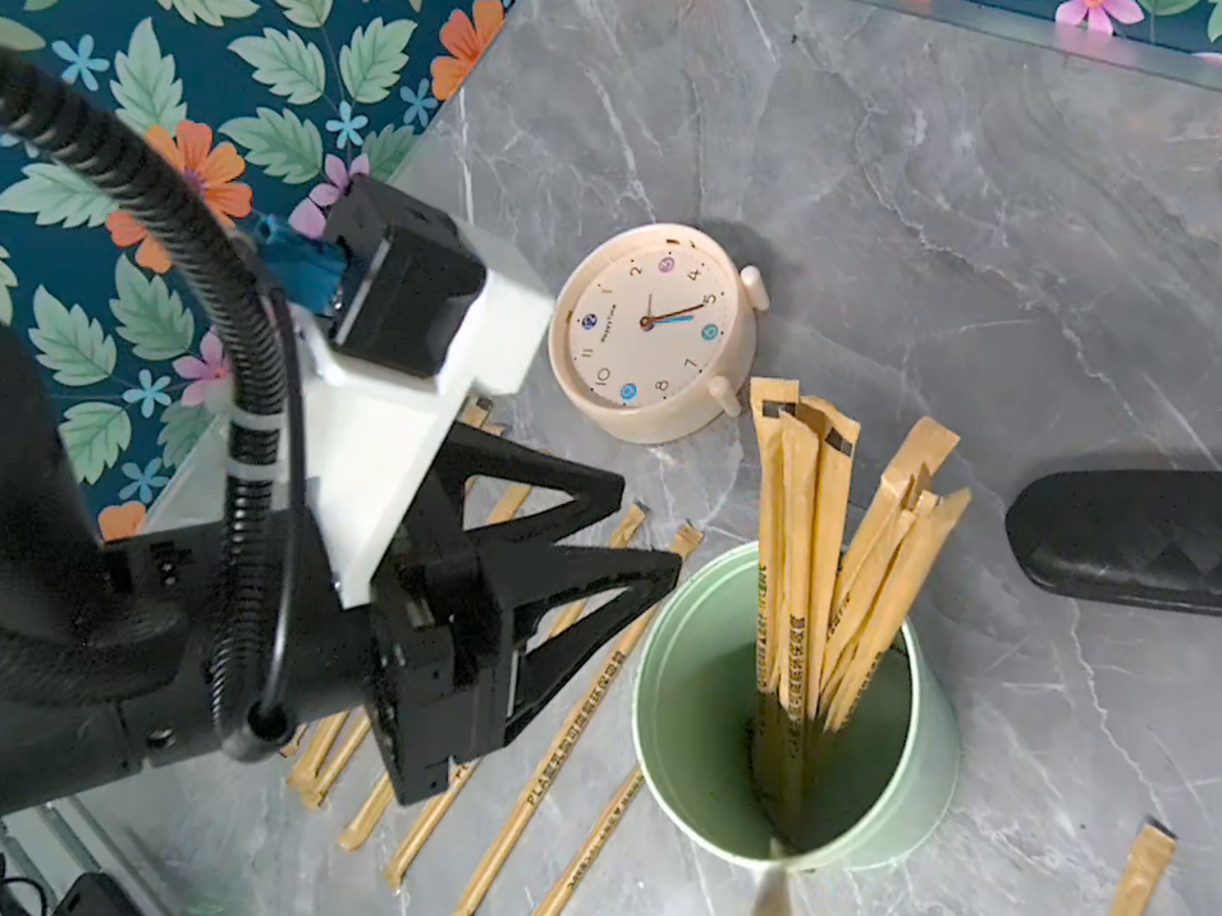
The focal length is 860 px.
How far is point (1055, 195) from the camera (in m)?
0.509
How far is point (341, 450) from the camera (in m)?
0.205
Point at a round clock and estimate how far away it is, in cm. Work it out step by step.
Location: (658, 298)
Edge pixels: (626, 439), (683, 225)
Size in pixels = sqrt((683 - 626)^2 + (439 - 225)^2) = 221 px
Actual size ≈ 13.4 cm
Depth = focal length * actual size / size in pixels = 860 * 13.4 / 221 = 52.1 cm
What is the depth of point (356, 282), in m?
0.189
